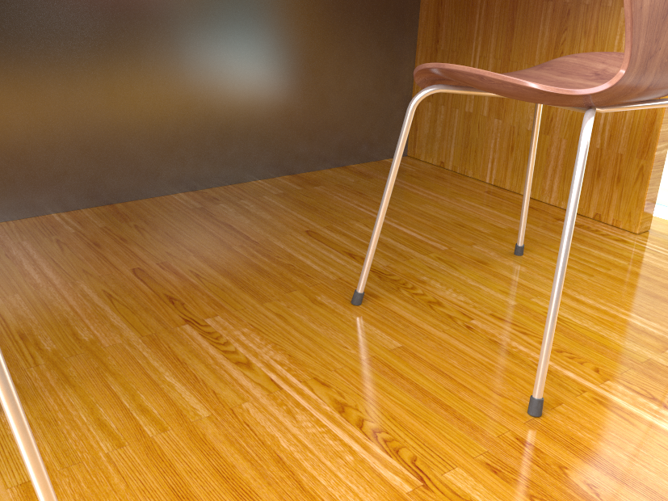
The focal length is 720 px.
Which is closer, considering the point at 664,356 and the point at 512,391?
the point at 512,391

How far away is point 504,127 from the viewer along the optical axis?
177 centimetres

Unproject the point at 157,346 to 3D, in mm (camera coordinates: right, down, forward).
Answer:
(-251, 137, 1020)

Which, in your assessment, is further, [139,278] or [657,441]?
[139,278]

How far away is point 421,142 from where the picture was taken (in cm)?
201

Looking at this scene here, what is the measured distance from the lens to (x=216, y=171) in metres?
1.70

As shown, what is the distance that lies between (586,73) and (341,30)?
32.0 inches

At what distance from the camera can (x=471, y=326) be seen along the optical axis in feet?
3.68

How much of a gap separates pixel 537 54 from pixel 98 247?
1.06 m

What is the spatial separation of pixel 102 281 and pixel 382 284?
478 millimetres

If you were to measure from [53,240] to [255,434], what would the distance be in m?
0.72

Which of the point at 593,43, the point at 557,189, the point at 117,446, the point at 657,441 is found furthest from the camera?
the point at 557,189

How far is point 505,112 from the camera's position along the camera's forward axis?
1.76 meters

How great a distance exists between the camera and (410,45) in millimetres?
1938

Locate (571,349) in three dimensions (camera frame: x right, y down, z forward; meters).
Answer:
(0.35, 0.15, 1.07)

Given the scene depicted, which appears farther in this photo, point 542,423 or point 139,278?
point 139,278

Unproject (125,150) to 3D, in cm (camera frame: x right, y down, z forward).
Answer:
(-45, -22, 154)

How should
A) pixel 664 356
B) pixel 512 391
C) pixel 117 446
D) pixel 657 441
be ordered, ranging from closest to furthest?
pixel 117 446
pixel 657 441
pixel 512 391
pixel 664 356

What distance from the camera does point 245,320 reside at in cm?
110

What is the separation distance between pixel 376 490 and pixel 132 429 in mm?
296

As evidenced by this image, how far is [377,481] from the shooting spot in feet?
2.56

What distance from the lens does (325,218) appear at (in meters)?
1.55

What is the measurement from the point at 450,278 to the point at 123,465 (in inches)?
27.3
